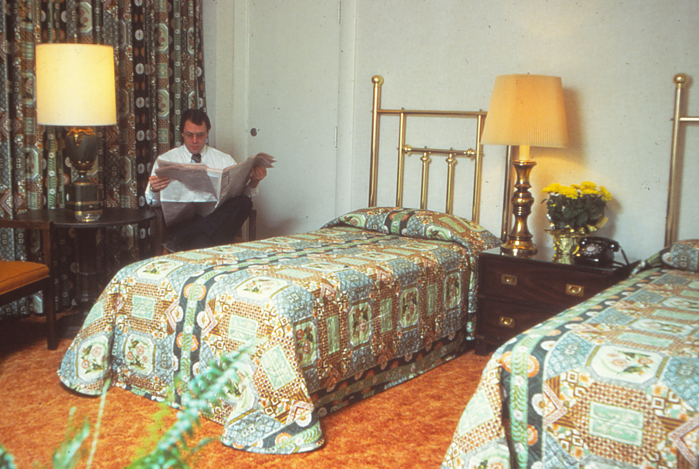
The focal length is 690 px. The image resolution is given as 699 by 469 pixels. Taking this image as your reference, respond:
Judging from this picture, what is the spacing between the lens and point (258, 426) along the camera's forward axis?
207 centimetres

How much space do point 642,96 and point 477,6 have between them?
92 centimetres

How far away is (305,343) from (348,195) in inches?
71.9

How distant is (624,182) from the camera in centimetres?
304

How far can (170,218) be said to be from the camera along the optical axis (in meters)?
3.31

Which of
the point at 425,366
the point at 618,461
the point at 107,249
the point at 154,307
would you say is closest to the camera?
the point at 618,461

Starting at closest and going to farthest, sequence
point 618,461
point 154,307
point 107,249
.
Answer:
point 618,461 → point 154,307 → point 107,249

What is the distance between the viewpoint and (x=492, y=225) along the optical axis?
11.2 feet

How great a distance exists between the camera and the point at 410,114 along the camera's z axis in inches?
142

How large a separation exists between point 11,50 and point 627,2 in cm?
279

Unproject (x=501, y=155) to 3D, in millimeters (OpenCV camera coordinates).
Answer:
(746, -388, 3358)

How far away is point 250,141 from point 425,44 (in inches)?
51.5

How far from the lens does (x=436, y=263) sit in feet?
9.26

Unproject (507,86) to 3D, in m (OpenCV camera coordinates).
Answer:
(0.69, -0.64, 2.98)

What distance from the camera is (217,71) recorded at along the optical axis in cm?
419

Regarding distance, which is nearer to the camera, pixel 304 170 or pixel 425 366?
pixel 425 366

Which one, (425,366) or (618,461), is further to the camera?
(425,366)

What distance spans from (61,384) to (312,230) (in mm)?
1859

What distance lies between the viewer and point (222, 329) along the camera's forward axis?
2191 millimetres

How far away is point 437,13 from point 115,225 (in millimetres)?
1883

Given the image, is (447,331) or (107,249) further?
(107,249)

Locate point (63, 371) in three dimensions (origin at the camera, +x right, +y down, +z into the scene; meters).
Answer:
(-1.04, 0.50, 2.50)

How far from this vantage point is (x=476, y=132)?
3.41 m
